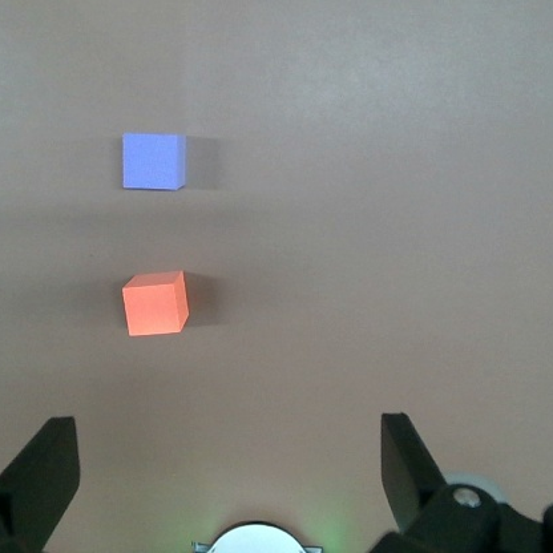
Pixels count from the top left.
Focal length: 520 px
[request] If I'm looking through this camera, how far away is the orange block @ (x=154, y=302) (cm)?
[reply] 60.2 cm
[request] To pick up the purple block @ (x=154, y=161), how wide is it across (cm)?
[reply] 6.9 cm
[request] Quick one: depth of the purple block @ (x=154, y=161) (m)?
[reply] 0.570 m
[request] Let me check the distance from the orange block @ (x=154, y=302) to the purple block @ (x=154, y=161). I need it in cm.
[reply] 16.4 cm
